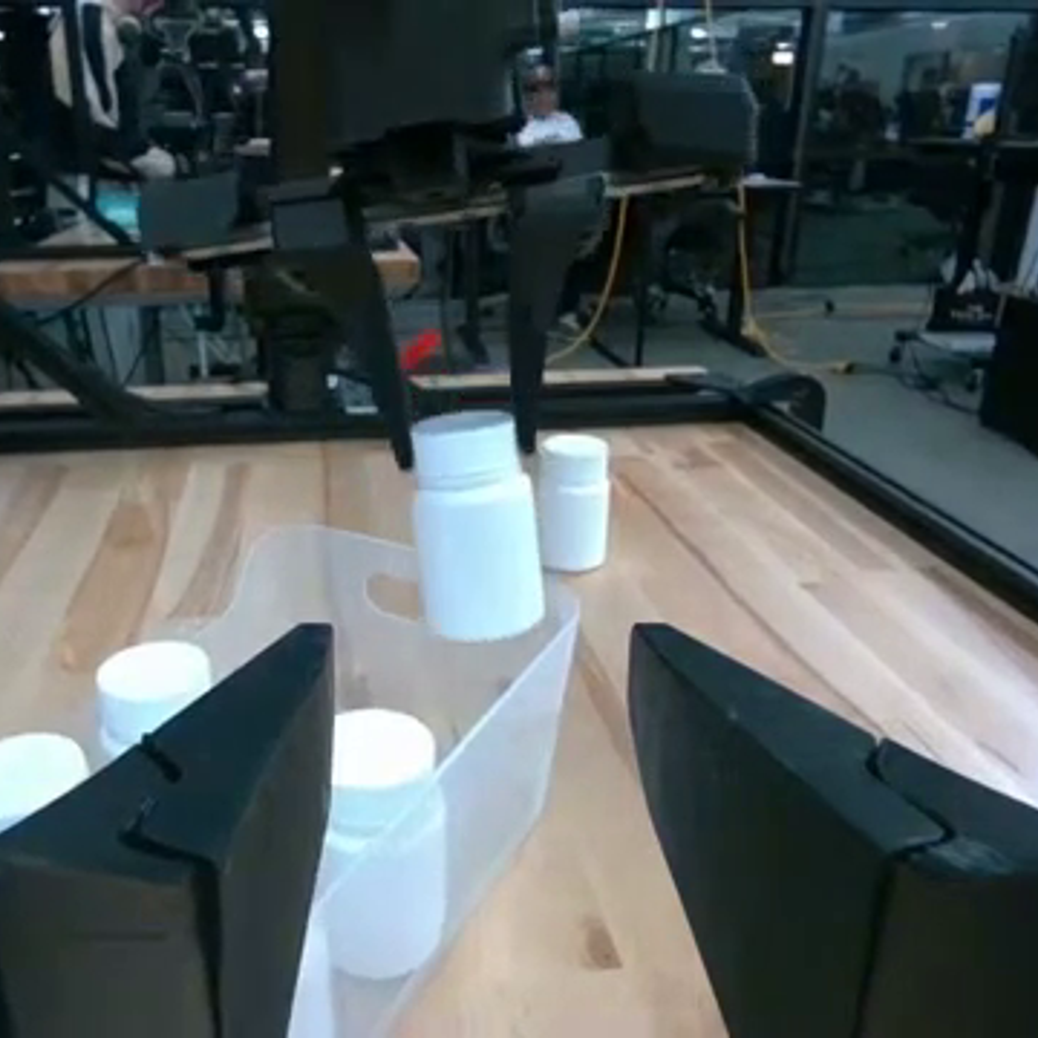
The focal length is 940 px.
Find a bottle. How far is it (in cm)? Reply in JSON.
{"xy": [471, 503], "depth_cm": 29.4}
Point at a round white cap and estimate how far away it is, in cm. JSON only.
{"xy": [160, 676], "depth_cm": 29.6}
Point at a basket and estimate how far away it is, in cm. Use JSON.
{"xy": [324, 575], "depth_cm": 38.5}
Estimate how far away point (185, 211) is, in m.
0.286
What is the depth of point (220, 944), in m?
0.062
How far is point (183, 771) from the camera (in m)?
0.069
